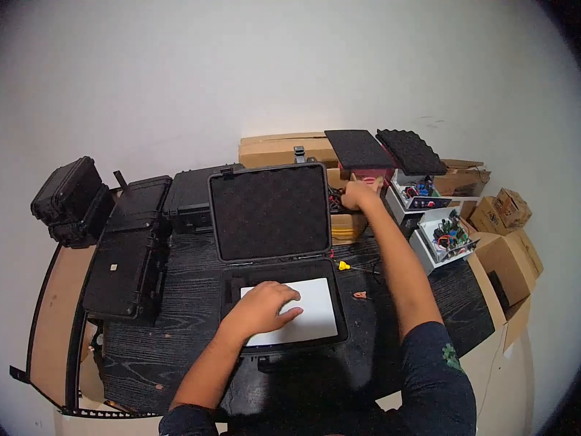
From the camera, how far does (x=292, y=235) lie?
1.719ft

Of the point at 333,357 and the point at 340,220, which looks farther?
the point at 340,220

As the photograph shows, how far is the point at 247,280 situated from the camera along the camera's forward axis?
1.681 ft

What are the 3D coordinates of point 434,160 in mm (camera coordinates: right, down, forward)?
(548, -212, 690)

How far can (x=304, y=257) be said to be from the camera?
53.4 cm

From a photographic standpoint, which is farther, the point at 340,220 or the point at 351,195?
the point at 340,220

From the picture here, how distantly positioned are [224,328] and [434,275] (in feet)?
1.965

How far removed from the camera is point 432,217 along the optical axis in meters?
0.845

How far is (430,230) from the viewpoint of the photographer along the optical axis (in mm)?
601

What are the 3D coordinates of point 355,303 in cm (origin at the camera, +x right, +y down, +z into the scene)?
(17.6, 22.6, 54.7)

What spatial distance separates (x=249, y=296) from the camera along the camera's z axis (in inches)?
15.41

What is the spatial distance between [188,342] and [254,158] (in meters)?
0.760

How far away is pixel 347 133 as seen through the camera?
2.621 ft

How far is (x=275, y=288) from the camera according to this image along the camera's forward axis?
1.344 feet

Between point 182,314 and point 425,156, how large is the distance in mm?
954

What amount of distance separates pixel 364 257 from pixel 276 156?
0.559 m

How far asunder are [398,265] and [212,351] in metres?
0.381

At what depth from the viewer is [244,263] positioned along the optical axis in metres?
0.521

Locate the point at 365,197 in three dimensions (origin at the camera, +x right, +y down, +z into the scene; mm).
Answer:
(173, -47, 491)

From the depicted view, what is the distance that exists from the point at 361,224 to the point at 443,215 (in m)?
0.579
